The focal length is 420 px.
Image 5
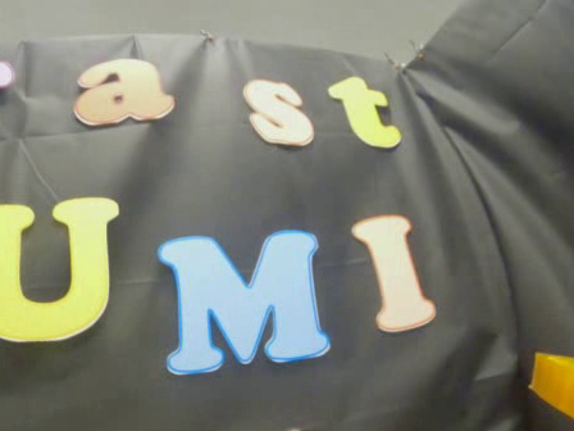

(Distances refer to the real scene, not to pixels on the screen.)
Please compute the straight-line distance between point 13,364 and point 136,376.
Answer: 0.251 meters
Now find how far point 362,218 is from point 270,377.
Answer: 0.504 meters
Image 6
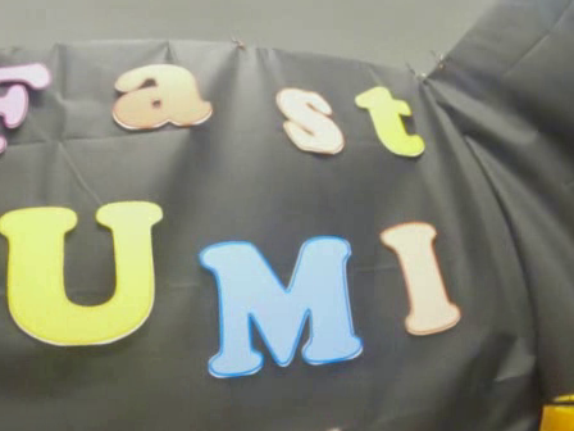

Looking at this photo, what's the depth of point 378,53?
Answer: 2.733 meters
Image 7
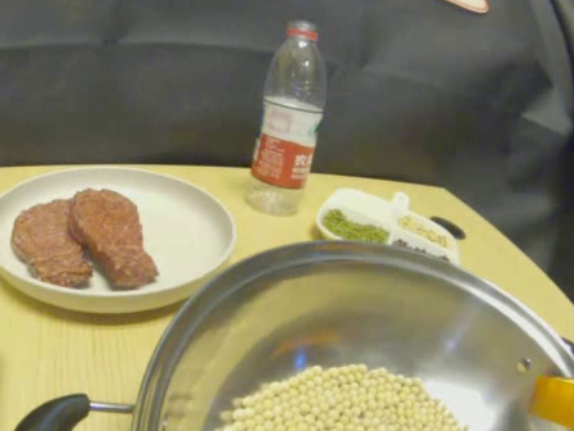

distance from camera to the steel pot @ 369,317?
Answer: 0.267 meters
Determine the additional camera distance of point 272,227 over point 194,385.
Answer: 0.258 meters
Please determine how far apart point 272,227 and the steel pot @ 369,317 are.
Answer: 0.189 meters
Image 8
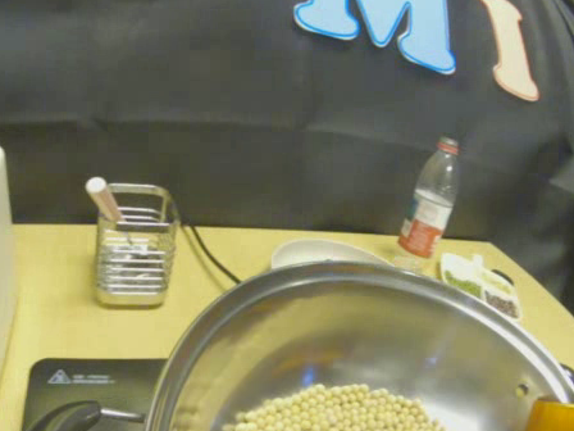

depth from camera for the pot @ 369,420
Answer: 0.244 meters
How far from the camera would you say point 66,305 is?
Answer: 0.358 meters
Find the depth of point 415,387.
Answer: 0.280 meters
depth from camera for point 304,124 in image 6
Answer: 1.169 meters
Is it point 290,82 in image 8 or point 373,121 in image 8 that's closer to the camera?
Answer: point 290,82 in image 8
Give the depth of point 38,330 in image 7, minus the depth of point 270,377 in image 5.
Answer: -0.599 meters
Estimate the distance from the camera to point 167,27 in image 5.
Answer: 2.285 meters
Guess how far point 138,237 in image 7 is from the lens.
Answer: 0.314 meters
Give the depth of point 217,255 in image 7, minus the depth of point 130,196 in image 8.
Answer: -0.096 meters
